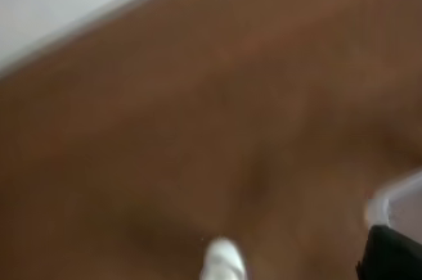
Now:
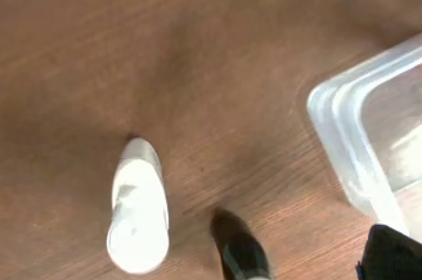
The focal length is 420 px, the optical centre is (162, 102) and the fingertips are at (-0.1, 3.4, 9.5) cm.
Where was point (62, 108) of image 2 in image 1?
[171, 214]
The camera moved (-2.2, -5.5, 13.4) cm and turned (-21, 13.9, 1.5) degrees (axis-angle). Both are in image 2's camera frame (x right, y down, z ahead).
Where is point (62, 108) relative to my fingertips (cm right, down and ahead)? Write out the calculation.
Match in image 1: (171, 214)
Lens distortion: small
Corrected for the turn = (171, 214) rotated by (21, -13.9, -1.5) degrees = (69, 58)
Shift in y = 58 - 108 = -50 px
Pixels from centre = 58 - 102 = -44 px
Depth = (focal length · move down - pixels from centre · move ahead) / shift = (420 · (-5.5) - (-44) · 13.4) / (-50) = (-2310 - (-589.6)) / (-50) = -1720.4 / (-50) = 34.4 cm
Right of the camera = (x - centre x) · depth / focal length = (62 - 162) · 34.4 / 420 = -8.2 cm
Down from the camera = (y - centre y) · depth / focal length = (108 - 102) · 34.4 / 420 = 0.5 cm
From the fingertips = (right, down, depth) - fingertips = (-8.2, 0.5, 34.4) - (-0.1, 3.4, 9.5) = (-8.1, -2.9, 24.9) cm
Between the fingers? no
